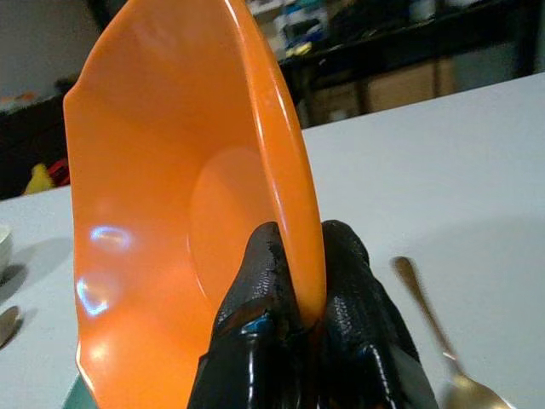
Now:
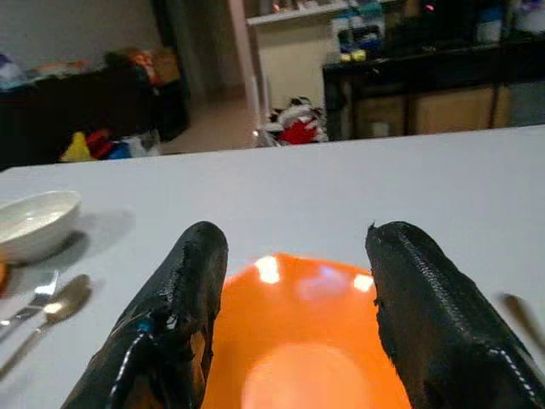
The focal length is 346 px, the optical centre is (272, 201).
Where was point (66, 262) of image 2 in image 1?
[2, 298]
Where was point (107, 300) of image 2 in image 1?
[37, 328]
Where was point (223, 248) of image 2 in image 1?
on the gripper
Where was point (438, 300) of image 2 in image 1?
on the gripper
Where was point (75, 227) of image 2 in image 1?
[13, 261]
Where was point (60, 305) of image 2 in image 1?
out of view
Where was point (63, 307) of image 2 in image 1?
out of view
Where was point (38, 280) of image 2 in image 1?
out of view
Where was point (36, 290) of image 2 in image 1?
out of view
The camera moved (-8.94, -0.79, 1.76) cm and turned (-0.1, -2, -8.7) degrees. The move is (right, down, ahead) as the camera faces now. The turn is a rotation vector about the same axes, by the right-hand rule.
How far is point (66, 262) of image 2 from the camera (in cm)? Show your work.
Same point in image 1: (2, 298)
Lens distortion: small
Without the rotation = (2, 298) rotated by (0.1, 2, 8.7) degrees = (10, 255)
Parallax in x = 10 - 66 = -56 px
Pixels from centre = 10 - 272 = -262 px
Depth = (focal length * move right - pixels from centre * move ahead) / parallax = (346 * (-8.94) - (-262) * 1.76) / (-56) = (-3093.24 - (-461.12)) / (-56) = -2632.12 / (-56) = 47.0 cm
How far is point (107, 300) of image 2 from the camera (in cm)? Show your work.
Same point in image 1: (37, 328)
Lens distortion: small
Without the rotation = (37, 328) rotated by (0.1, 2, 8.7) degrees = (38, 289)
Parallax in x = 38 - 107 = -69 px
Pixels from centre = 38 - 272 = -234 px
Depth = (focal length * move right - pixels from centre * move ahead) / parallax = (346 * (-8.94) - (-234) * 1.76) / (-69) = (-3093.24 - (-411.84)) / (-69) = -2681.4 / (-69) = 38.9 cm
